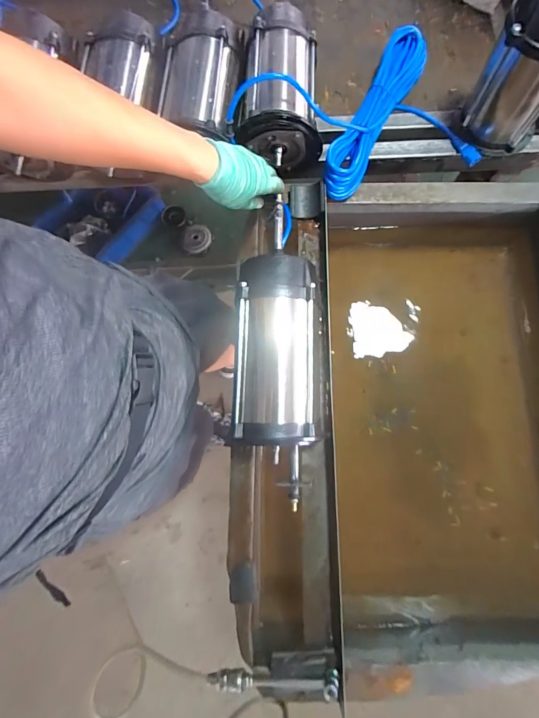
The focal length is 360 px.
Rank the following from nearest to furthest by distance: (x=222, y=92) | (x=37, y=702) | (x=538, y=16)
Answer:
(x=538, y=16) → (x=222, y=92) → (x=37, y=702)

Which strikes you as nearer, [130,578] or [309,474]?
[309,474]

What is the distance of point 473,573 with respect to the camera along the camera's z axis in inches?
26.47

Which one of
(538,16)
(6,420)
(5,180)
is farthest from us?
(5,180)

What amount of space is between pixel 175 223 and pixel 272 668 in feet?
4.352

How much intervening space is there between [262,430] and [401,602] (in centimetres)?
46.7

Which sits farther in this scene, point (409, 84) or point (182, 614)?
point (182, 614)

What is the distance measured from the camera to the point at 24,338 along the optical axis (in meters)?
0.271

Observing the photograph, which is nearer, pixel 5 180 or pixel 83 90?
pixel 83 90

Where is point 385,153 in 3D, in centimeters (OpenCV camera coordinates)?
(21.7, -38.2, 59.4)

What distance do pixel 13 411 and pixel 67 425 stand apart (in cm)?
4.9

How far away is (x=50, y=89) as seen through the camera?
317 millimetres

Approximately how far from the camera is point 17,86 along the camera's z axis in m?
0.303

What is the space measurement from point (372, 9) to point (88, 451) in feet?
3.023

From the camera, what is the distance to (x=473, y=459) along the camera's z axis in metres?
0.721

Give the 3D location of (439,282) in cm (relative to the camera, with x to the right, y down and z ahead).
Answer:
(38.9, -17.7, 75.6)

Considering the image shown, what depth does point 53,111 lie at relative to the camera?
32.7 centimetres

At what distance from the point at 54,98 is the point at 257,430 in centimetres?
39.9

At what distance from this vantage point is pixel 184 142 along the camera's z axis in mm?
417

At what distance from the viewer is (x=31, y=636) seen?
130.9 centimetres

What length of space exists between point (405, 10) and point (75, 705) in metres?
1.815

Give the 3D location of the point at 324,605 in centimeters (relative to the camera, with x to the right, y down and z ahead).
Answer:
(8.2, 31.9, 53.2)

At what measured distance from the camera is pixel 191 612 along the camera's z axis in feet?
4.180
